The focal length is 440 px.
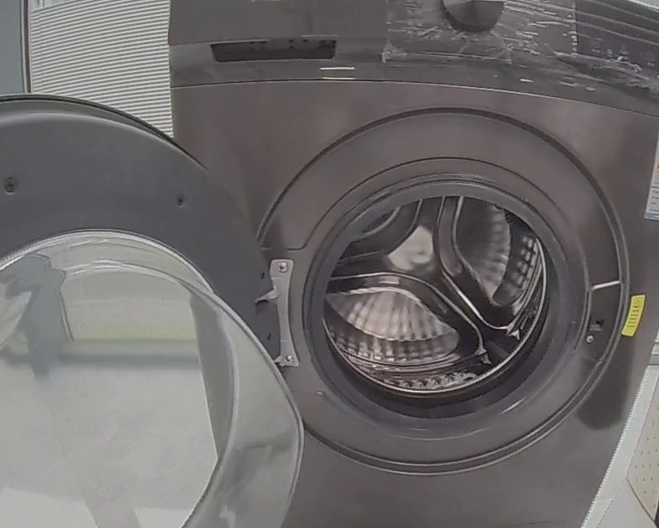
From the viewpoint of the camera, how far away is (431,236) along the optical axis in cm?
73.9

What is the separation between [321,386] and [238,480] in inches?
7.14

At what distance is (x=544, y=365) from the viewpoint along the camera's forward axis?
49.1 cm

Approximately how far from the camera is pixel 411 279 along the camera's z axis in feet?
2.53

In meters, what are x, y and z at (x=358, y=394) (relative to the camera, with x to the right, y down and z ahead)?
(0.035, 0.160, 0.519)

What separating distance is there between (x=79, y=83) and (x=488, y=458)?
4.435 feet

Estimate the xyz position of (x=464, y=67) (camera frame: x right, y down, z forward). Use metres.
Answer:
(0.126, -0.192, 0.396)

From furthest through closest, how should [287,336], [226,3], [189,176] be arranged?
[287,336], [226,3], [189,176]

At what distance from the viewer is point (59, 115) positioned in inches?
8.95

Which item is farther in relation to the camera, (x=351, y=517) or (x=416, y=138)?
(x=351, y=517)

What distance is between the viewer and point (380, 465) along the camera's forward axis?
0.54 meters

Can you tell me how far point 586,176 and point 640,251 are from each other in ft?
0.38

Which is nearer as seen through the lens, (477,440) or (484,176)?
(484,176)

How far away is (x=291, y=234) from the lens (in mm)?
468

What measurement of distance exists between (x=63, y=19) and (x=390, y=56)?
1.17 m

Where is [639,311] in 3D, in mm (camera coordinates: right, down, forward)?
(379, 47, 457)

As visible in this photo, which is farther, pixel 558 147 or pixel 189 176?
pixel 558 147

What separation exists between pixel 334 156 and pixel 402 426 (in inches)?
13.31

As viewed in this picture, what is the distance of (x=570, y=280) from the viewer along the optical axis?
0.46 meters

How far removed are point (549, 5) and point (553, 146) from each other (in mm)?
143

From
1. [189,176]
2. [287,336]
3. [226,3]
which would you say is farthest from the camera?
[287,336]

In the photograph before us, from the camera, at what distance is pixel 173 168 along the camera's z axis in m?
0.31

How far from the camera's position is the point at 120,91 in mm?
1133
